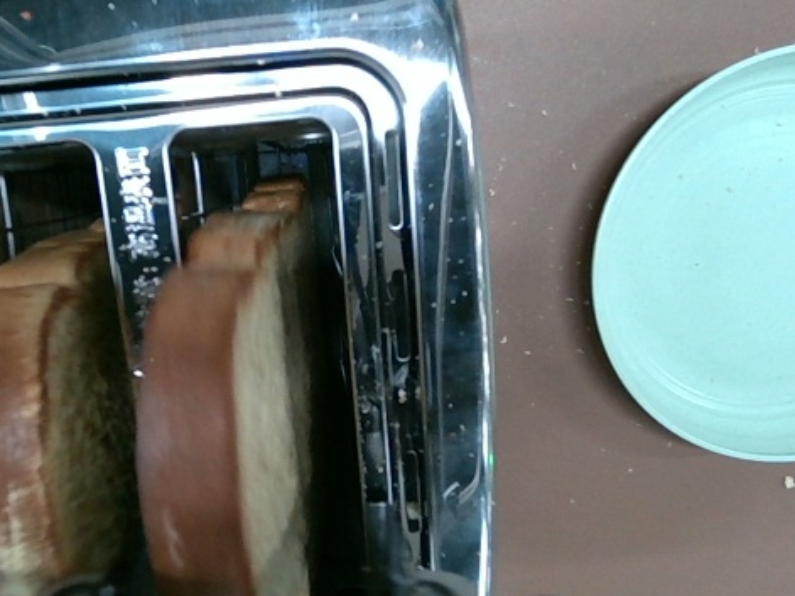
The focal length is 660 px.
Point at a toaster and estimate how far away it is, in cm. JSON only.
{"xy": [44, 56], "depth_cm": 13.6}
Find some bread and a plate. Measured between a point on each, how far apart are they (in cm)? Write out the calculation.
Bread: pixel (37, 384), depth ≈ 12.0 cm
Plate: pixel (719, 242), depth ≈ 32.1 cm
Offset in the image plane ≈ 25.6 cm
Depth offset = 32.1 - 12.0 = 20.1 cm
Total distance = √(offset in the image plane² + depth offset²) = √(25.6² + 20.1²) = 32.5 cm
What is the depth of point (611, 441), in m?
0.346
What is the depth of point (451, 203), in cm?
14.4
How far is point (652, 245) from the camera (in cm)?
32.1
